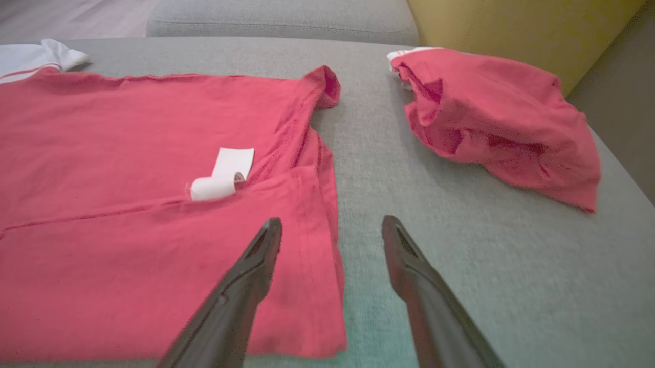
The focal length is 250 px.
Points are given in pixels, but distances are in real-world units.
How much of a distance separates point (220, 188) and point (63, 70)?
276mm

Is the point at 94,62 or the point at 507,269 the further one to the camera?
the point at 94,62

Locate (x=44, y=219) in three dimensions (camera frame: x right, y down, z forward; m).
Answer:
(-0.173, 0.009, 0.145)

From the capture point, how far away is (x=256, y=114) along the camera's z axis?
8.17 inches

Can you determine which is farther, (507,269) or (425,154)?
(425,154)

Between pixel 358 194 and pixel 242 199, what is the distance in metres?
0.077

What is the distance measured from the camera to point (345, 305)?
0.139 m

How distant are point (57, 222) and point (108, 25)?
1.693 metres

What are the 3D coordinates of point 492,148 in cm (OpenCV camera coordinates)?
(11.8, -4.0, 17.9)

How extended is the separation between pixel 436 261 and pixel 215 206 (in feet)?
0.452

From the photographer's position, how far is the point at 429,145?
179 millimetres

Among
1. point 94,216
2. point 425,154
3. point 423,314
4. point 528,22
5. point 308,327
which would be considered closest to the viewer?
point 423,314

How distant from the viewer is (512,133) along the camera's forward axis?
15.9 centimetres

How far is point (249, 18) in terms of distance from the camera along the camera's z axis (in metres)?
0.449

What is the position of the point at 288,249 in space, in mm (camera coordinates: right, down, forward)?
(-21, 24, 136)

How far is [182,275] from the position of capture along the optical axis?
0.132 metres

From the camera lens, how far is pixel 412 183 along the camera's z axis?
0.607 feet

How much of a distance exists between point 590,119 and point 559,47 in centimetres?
16.8

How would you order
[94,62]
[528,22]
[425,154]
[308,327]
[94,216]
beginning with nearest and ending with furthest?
[308,327], [94,216], [425,154], [94,62], [528,22]

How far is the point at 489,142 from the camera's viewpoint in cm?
17.3

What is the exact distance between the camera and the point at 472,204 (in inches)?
7.09

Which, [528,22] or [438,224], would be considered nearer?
[438,224]

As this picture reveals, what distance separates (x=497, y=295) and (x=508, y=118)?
10.9 centimetres
